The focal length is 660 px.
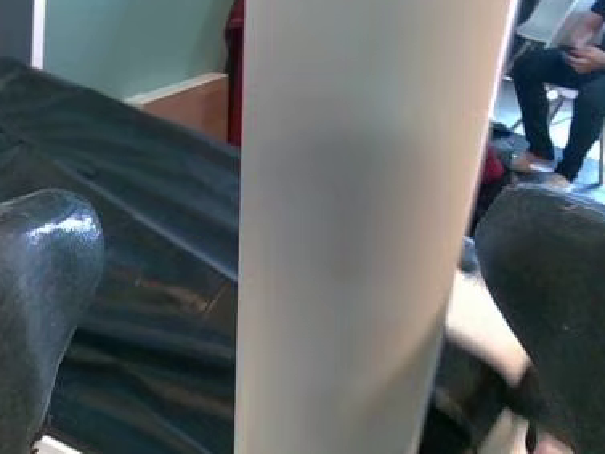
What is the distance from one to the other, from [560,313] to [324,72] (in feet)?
0.137

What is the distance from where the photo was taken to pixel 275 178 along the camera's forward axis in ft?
0.277

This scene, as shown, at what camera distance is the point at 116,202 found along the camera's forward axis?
22.79 inches

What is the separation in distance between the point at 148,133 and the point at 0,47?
1.003ft

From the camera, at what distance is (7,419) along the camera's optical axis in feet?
0.220

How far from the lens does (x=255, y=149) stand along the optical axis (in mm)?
86

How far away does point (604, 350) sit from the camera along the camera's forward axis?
7.8 centimetres

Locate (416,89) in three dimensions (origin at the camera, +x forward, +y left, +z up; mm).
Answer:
(74, -13, 16)

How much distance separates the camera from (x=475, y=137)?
8.3cm

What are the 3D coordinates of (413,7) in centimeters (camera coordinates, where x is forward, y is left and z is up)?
(6.9, -1.2, 2.3)

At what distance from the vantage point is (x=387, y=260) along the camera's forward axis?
0.277 feet

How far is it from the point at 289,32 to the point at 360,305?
36 millimetres

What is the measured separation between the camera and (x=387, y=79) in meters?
0.073

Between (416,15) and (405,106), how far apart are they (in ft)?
0.034

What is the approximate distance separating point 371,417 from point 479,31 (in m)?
0.053

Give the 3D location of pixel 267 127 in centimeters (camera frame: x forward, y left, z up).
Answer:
(8.2, 0.5, 1.3)

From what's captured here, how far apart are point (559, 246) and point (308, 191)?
0.033 m

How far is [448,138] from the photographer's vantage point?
3.12 inches
